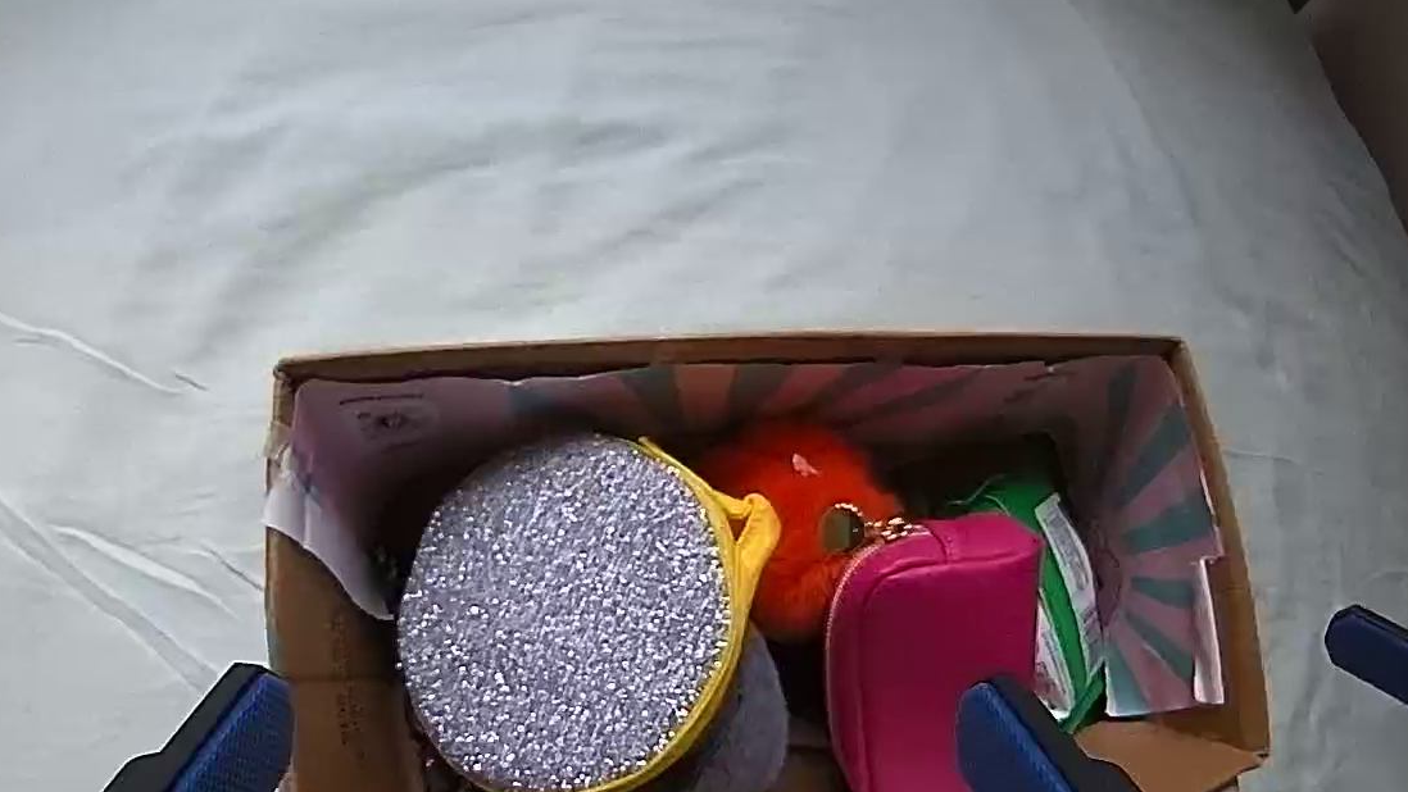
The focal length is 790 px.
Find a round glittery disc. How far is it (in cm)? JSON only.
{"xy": [566, 587], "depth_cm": 20.0}
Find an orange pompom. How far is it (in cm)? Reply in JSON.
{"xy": [802, 467], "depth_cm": 24.6}
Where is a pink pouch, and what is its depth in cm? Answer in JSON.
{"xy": [936, 611], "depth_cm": 21.4}
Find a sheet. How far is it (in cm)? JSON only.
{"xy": [317, 159], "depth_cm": 35.4}
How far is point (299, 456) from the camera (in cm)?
21.3
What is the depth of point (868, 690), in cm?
22.4
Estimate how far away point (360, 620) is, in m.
0.247
